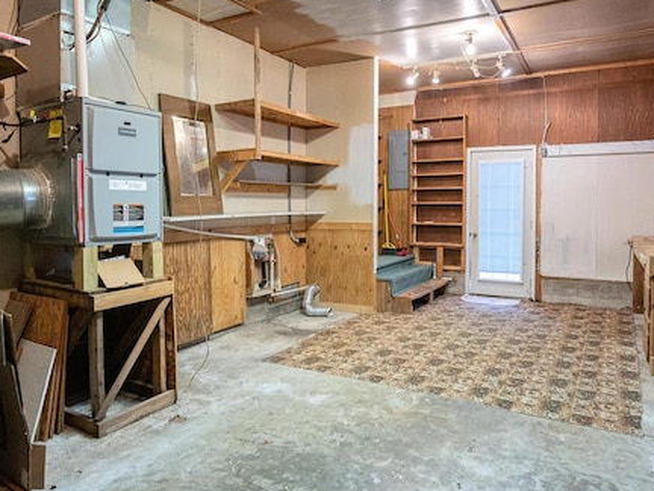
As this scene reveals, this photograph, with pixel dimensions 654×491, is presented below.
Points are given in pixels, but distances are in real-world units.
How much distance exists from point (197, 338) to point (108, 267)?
5.53 feet

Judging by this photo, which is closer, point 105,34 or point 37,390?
point 37,390

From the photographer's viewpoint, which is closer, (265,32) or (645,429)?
(645,429)

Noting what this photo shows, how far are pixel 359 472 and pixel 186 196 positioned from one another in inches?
109

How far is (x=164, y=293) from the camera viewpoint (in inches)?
118

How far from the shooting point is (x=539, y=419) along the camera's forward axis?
2.81 meters

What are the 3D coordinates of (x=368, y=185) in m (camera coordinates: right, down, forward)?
(0.49, -0.70, 5.62)

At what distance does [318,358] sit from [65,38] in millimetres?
2831

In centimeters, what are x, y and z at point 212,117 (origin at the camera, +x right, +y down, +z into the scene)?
(-109, -122, 458)

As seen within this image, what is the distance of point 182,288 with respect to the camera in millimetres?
4192

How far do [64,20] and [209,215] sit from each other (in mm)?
1930

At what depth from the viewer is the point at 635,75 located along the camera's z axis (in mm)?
5653

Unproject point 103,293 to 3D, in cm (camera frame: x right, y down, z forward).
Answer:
(-122, 26, 269)

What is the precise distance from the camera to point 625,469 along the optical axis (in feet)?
7.51

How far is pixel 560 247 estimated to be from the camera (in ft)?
20.3

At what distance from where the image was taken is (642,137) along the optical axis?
5.69 metres

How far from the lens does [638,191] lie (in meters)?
5.73

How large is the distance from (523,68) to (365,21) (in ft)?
8.63

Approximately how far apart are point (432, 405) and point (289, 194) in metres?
3.31

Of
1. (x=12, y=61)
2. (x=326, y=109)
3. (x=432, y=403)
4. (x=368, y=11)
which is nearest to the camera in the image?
(x=12, y=61)

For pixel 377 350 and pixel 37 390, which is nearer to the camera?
pixel 37 390

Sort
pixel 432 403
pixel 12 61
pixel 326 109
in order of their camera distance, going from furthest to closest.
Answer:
pixel 326 109 > pixel 432 403 > pixel 12 61

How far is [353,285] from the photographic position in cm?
573
